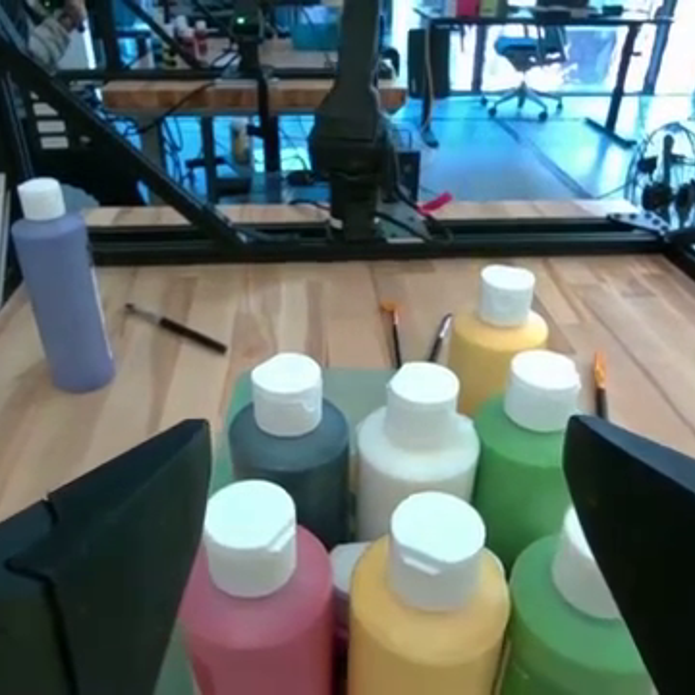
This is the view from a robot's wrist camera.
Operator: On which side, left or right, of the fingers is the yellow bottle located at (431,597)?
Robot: right
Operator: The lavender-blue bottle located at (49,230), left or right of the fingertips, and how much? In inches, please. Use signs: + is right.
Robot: -8.5
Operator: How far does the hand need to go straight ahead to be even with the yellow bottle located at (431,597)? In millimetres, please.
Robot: 44
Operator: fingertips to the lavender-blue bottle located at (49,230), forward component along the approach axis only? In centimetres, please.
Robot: 33.5
